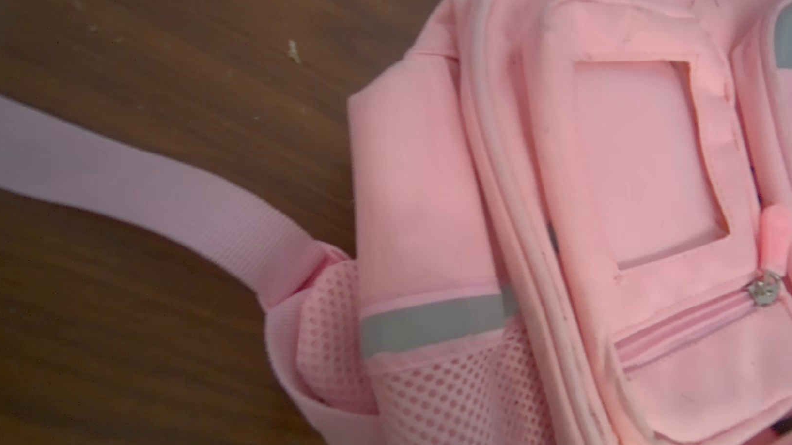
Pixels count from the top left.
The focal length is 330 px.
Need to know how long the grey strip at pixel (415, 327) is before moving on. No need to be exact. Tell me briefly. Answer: 5 cm end to end.
